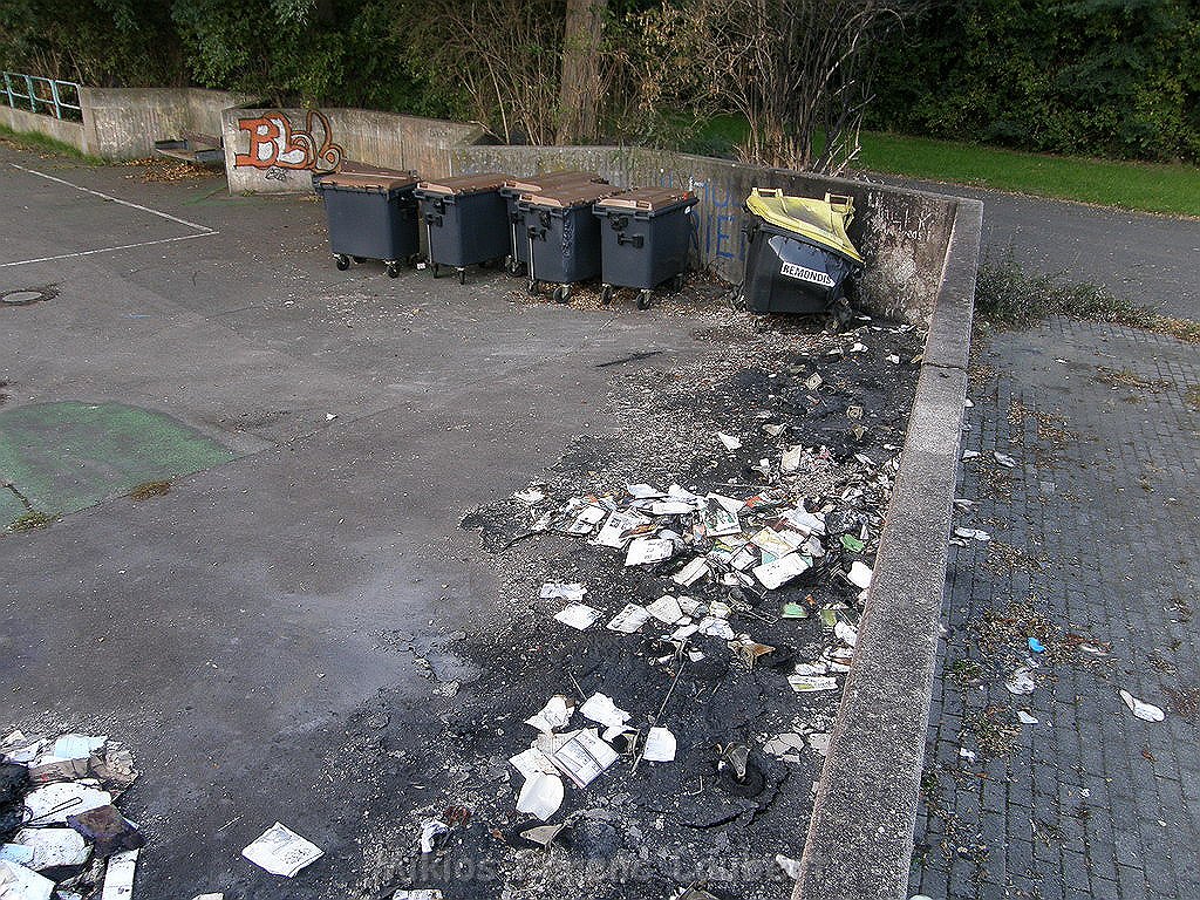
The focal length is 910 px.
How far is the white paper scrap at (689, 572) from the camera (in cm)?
525.0
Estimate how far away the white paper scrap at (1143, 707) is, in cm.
461.5
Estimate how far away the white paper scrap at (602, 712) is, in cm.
425.4
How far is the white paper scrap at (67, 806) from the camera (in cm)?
377.5
